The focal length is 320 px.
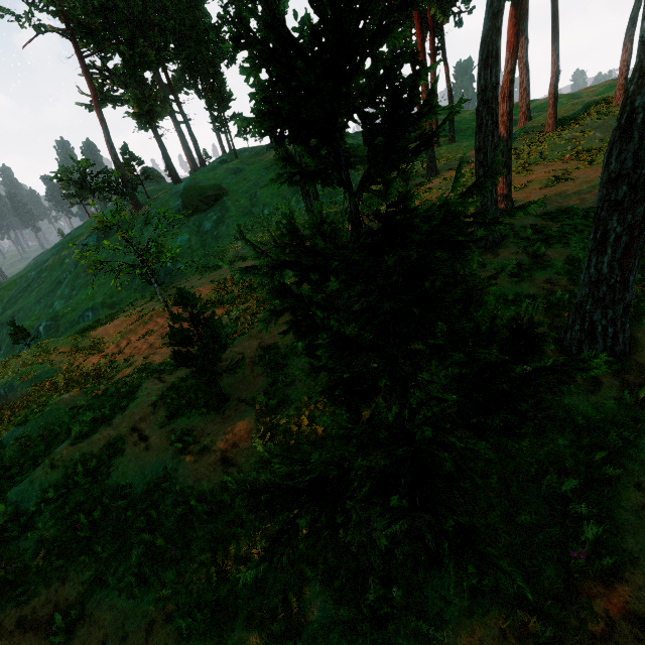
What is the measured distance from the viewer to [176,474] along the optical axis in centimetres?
777

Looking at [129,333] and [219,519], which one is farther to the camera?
[129,333]

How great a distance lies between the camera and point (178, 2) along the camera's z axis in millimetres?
47969

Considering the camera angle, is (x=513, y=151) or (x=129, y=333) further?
(x=513, y=151)

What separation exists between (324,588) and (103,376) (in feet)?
55.1

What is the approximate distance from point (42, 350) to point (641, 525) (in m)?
32.2

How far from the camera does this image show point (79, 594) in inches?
266

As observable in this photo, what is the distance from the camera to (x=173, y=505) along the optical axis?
7156 mm

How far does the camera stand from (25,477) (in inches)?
410

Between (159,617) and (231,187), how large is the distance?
149 ft

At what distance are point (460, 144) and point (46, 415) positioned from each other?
4210 cm

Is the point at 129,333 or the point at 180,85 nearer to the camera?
the point at 129,333

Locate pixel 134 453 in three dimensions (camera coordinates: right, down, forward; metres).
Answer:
(-5.23, 3.63, 8.97)

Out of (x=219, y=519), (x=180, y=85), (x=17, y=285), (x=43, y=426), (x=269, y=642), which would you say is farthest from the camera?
(x=180, y=85)

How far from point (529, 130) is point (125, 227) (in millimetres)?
33235

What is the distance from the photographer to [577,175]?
59.3ft

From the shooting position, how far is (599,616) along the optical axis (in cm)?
372

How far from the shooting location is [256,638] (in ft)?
16.0

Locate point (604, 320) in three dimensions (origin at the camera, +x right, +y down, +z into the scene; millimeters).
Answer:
(5404, -29, 6188)

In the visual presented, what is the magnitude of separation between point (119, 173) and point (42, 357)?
3475 centimetres

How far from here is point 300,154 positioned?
387 inches

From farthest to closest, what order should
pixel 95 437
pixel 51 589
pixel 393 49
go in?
pixel 95 437, pixel 51 589, pixel 393 49

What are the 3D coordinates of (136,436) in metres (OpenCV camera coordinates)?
(-5.52, 3.39, 9.57)
